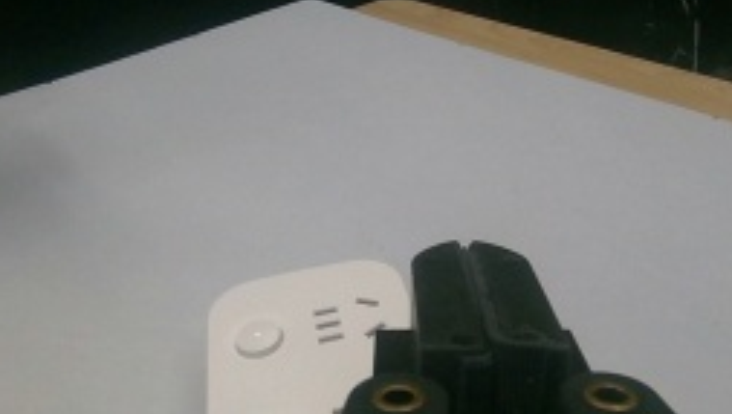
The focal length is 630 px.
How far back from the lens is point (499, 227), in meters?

0.293

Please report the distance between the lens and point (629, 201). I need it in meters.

0.301

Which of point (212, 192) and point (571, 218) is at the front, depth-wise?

point (571, 218)

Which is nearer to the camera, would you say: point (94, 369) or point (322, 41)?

point (94, 369)

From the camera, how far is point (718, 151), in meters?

0.330

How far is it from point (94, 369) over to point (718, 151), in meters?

0.319

